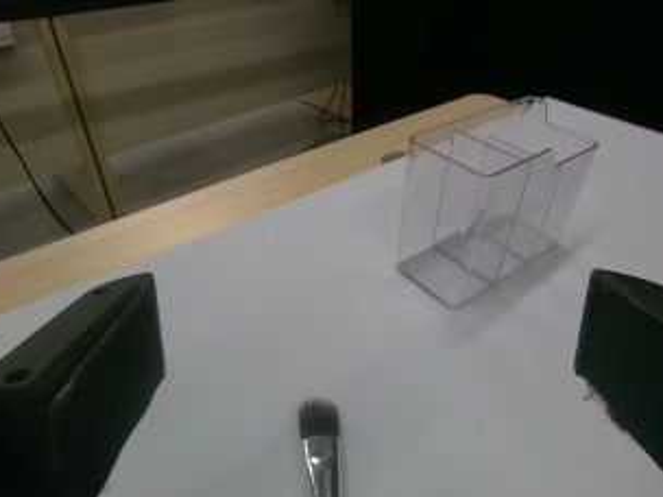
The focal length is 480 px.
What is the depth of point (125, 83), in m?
1.328
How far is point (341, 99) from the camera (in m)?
1.831
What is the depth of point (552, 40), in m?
0.979
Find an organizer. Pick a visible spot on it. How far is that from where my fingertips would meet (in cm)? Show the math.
Where the fingertips would meet: at (363, 293), depth ≈ 11.4 cm
Organizer: at (504, 223), depth ≈ 28.7 cm
Forward = object depth - fingertip depth = 28.7 - 11.4 = 17.3 cm
Right of the fingertips ≈ 10.1 cm
Down from the fingertips ≈ -3.1 cm
Total distance = √(forward² + right² + down²) = √(17.3² + 10.1² + (-3.1)²) = 20.3 cm
